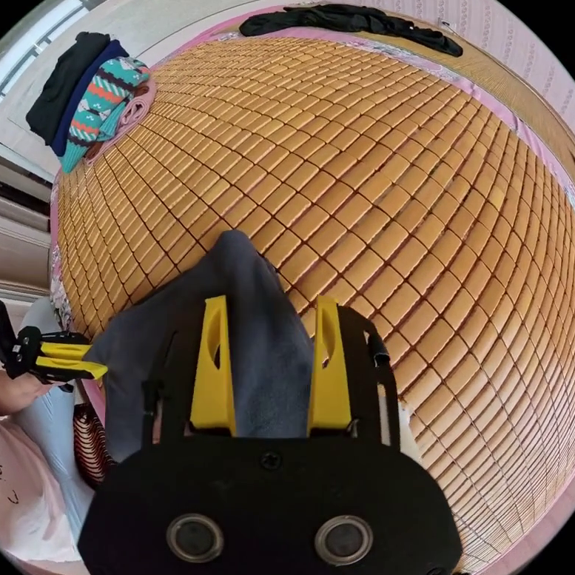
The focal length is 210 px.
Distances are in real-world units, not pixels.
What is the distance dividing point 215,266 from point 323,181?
0.134m

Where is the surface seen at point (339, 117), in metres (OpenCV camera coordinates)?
(0.068, -0.212, 0.206)

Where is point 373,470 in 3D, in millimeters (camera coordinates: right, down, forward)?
(24, 47, 39)

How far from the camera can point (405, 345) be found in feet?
0.489

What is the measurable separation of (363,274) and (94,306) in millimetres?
349

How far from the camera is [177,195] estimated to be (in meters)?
0.222

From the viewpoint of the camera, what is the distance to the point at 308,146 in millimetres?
204

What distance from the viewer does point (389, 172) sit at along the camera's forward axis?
0.180 metres

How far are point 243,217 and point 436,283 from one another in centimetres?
18.9

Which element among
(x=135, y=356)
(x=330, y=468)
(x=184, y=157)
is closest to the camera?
(x=330, y=468)

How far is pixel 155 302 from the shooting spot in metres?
0.190

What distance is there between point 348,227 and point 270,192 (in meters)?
0.086

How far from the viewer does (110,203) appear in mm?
253

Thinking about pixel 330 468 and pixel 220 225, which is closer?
pixel 330 468

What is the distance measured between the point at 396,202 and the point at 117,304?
33.6cm

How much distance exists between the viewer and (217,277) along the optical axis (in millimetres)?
182

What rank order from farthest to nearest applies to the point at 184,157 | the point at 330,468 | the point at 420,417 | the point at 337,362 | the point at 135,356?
1. the point at 184,157
2. the point at 135,356
3. the point at 420,417
4. the point at 337,362
5. the point at 330,468

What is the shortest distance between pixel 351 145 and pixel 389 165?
0.155 feet

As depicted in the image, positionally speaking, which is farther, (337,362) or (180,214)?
(180,214)

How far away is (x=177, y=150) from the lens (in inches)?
9.66

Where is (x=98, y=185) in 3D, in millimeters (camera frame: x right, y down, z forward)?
(-382, -218, 284)

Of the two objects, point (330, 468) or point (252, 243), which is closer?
point (330, 468)

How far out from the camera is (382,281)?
164mm
